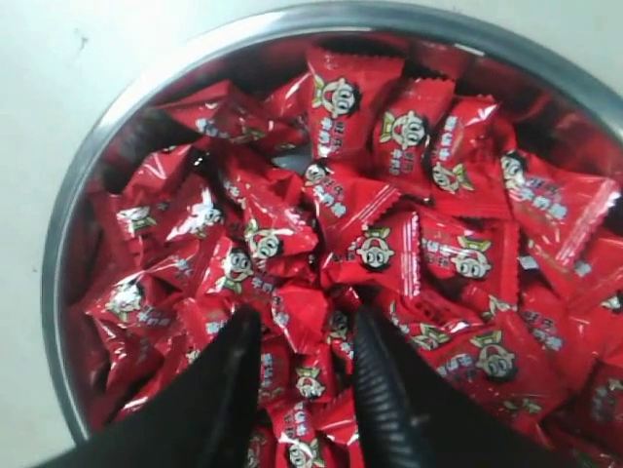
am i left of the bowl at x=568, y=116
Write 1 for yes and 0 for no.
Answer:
1
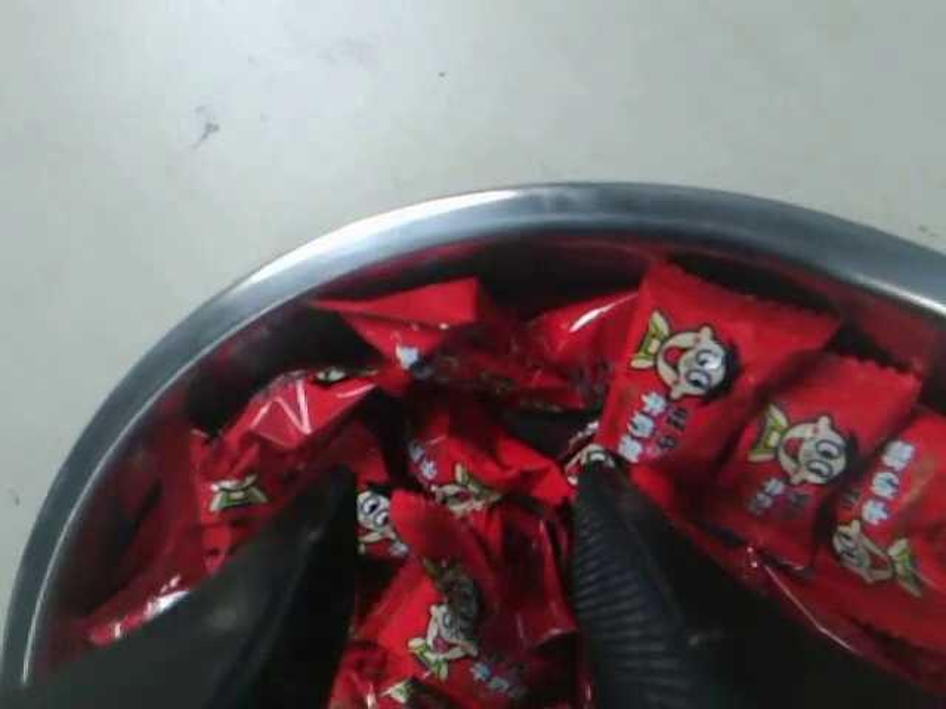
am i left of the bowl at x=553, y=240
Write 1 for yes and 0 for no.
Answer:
1
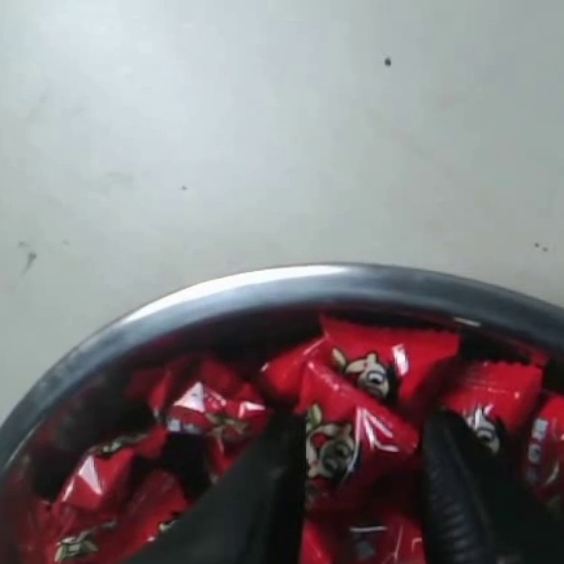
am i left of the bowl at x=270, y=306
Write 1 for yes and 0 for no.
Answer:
0
